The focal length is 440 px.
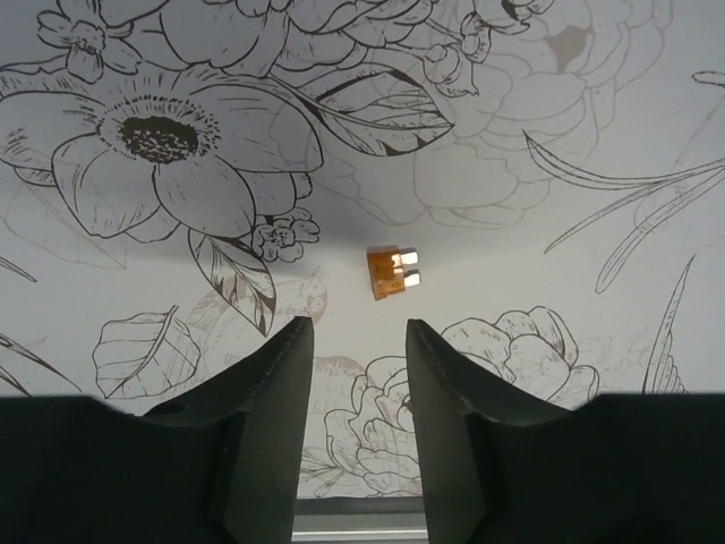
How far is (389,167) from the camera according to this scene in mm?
150

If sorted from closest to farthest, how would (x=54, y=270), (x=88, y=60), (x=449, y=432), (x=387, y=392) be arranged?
(x=449, y=432) < (x=88, y=60) < (x=54, y=270) < (x=387, y=392)

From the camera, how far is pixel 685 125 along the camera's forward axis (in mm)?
150

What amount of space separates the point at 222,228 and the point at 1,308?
0.092 metres

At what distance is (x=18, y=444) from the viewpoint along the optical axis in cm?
3.1

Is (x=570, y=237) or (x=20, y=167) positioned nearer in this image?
(x=20, y=167)

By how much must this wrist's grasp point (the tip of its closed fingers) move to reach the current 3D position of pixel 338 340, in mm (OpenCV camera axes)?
(-4, 10, 36)

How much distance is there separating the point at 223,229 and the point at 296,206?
0.027m

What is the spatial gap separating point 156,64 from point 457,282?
0.414ft

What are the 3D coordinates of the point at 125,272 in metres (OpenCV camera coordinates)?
(-0.087, 0.000, 0.162)

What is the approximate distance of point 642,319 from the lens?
193mm

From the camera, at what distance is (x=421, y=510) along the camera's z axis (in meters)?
0.260

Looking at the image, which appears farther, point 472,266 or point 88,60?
point 472,266

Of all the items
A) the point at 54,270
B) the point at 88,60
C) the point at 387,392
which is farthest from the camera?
the point at 387,392

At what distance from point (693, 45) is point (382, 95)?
0.324 ft

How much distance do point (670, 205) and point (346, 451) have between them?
178mm

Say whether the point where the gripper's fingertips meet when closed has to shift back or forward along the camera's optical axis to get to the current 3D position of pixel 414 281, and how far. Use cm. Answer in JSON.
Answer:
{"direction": "forward", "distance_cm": 2.3}

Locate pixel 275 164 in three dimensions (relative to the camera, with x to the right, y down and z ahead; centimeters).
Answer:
(-2.9, -3.6, 14.6)

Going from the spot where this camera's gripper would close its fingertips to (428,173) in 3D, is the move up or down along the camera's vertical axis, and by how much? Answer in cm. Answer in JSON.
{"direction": "up", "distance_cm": 5.2}

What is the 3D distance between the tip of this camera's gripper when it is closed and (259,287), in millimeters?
41

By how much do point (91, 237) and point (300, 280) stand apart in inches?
2.94

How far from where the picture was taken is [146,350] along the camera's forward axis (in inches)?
7.11

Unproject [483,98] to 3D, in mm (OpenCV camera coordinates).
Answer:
(38, -56, 141)

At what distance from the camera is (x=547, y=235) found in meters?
0.168

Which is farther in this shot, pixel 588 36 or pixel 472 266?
pixel 472 266

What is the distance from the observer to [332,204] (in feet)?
0.508

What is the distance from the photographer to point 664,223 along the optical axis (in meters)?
0.169
